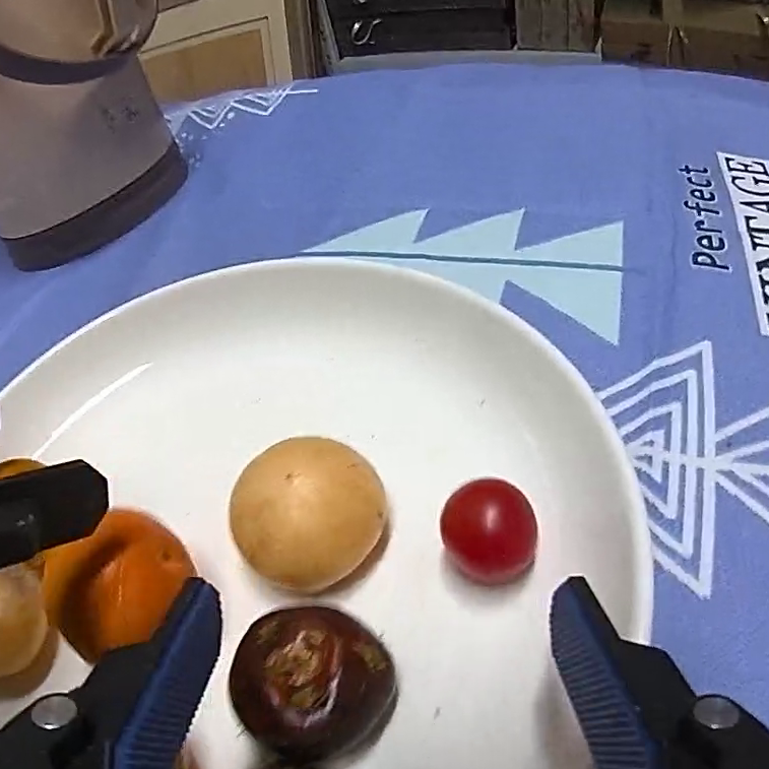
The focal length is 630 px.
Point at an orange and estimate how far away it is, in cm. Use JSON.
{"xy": [114, 582], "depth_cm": 14.0}
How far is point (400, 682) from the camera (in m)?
0.160
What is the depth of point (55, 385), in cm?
24.0
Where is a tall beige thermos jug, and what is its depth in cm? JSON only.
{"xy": [23, 9], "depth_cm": 26.0}
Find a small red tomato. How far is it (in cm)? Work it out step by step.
Position in the image: (486, 527)
Edge pixels: (464, 485), (516, 576)
Apparent size = √((516 − 464)² + (576 − 485)²) = 105 px
True size ≈ 2.8 cm
Distance = focal length × true size / apparent size = 630 × 2.8 / 105 = 16.8 cm
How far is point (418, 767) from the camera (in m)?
0.142
